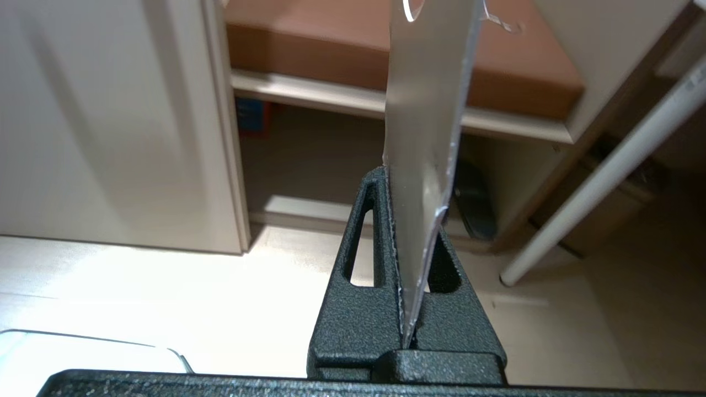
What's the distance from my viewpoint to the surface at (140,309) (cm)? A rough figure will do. 78 centimeters
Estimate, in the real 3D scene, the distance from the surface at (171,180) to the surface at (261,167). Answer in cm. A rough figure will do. 33 centimeters
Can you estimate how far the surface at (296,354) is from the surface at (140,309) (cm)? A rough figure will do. 36 centimeters
